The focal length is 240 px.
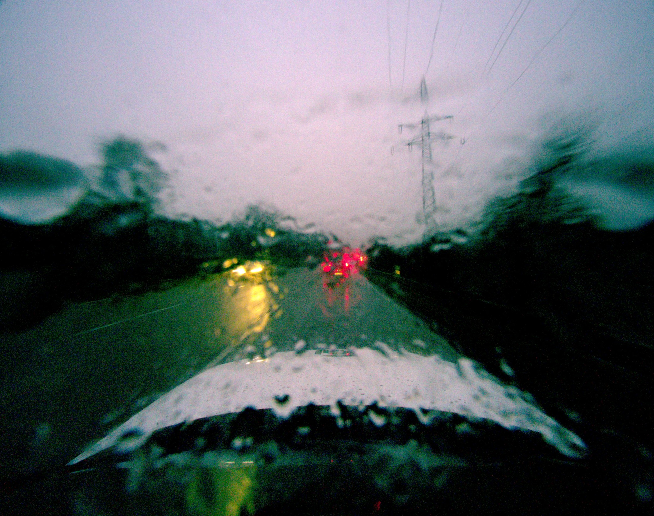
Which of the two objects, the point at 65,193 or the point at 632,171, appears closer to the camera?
the point at 632,171

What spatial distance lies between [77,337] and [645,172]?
14.5 meters

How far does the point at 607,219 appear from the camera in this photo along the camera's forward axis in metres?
6.68

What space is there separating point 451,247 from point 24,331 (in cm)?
1608

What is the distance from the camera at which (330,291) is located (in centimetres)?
1549

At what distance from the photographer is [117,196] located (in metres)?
15.5

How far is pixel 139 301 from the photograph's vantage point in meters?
9.08

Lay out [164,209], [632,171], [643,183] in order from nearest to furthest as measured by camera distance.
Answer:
[643,183] → [632,171] → [164,209]

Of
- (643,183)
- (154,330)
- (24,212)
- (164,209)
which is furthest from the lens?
(24,212)

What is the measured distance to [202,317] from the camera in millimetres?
6435

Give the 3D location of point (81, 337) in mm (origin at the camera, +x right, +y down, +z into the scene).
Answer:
(-5107, 1628, 5000)

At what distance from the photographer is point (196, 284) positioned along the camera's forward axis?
16.0 m

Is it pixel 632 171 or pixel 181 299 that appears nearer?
pixel 632 171

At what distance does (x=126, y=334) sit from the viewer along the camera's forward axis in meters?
5.21

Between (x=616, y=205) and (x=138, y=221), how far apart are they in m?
23.4

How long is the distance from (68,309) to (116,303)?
4.13 ft

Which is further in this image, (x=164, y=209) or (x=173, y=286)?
(x=164, y=209)

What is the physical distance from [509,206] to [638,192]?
3.27 meters

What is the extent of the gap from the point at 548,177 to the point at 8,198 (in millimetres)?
33205

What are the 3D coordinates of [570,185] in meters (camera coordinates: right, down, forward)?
(8.41, -2.45, 8.60)

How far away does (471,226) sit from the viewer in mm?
11357

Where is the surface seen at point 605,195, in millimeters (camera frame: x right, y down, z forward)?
(7345, -1612, 6569)

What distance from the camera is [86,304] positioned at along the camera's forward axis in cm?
902
